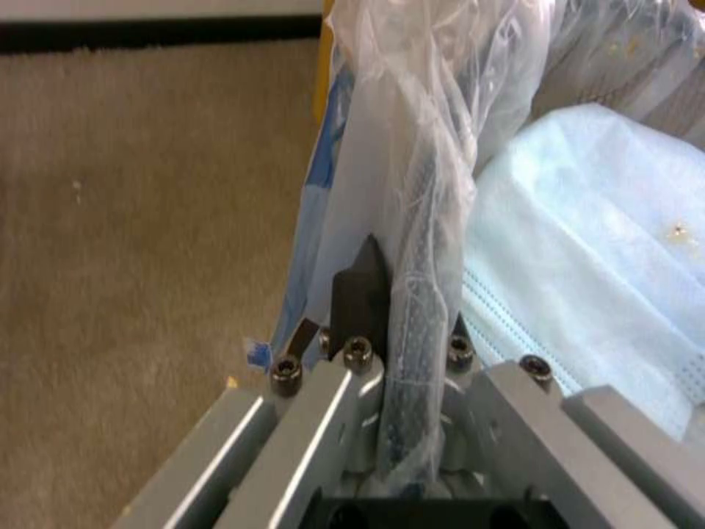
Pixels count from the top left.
- Which is nearer to us in this shot, point (52, 427) or point (99, 241)?
A) point (52, 427)
B) point (99, 241)
- A
- From where this photo was taken, how far away is point (9, 450)?
A) 10.6 inches
B) 16.8 inches
- B
- Give me the range from the camera to point (3, 378).
A) 30.0 inches
B) 11.1 inches
C) 18.2 inches
- C
